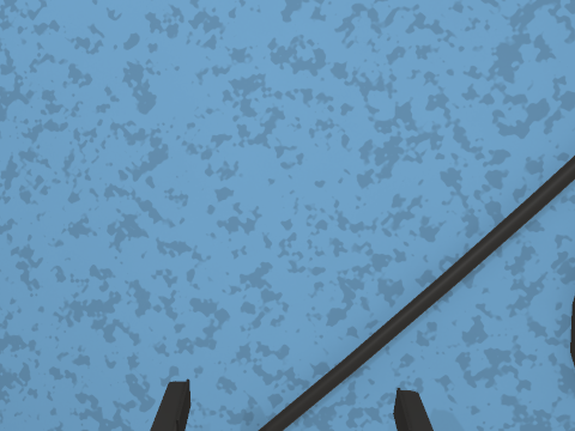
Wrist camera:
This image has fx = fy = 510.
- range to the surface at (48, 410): 20.2 cm
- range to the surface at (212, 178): 19.0 cm
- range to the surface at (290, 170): 18.7 cm
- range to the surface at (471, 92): 17.9 cm
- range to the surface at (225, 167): 19.0 cm
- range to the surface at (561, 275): 17.8 cm
